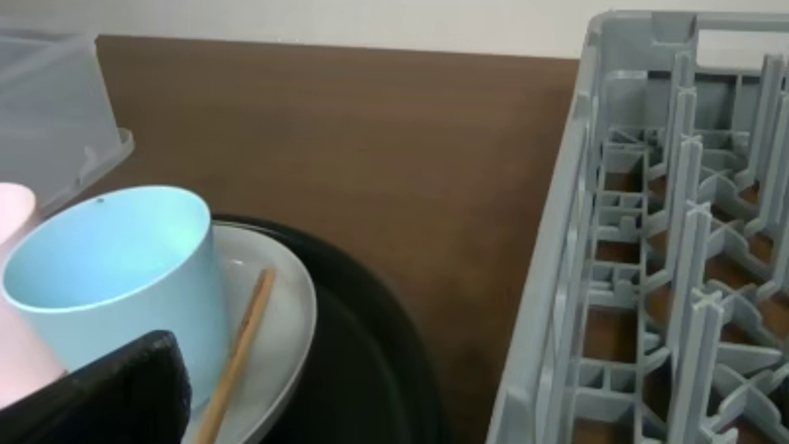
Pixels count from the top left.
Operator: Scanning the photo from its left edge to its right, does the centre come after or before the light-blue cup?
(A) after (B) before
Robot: (A) after
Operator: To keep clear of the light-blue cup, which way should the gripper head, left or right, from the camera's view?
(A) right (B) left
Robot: (A) right
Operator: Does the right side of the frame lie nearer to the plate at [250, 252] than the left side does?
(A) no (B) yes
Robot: (A) no
